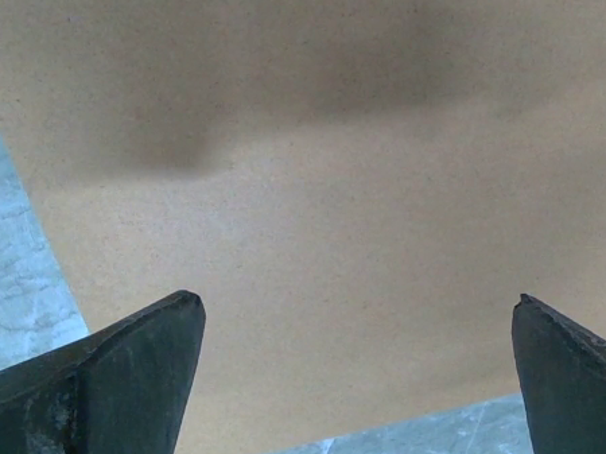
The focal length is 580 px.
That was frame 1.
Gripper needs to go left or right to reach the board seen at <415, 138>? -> right
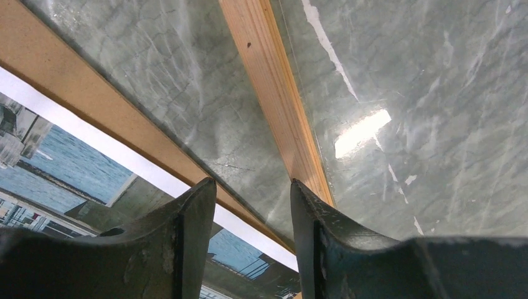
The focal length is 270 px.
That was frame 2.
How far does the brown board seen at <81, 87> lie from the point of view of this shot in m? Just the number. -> 0.133
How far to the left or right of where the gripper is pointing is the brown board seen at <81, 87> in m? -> 0.085 to the left
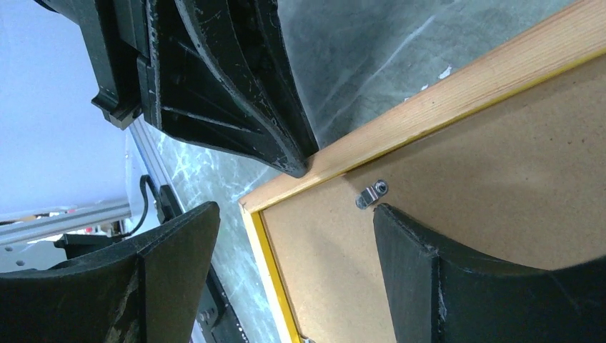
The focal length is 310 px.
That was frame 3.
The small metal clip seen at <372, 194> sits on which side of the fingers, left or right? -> right
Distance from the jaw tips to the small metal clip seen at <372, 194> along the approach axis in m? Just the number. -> 0.010
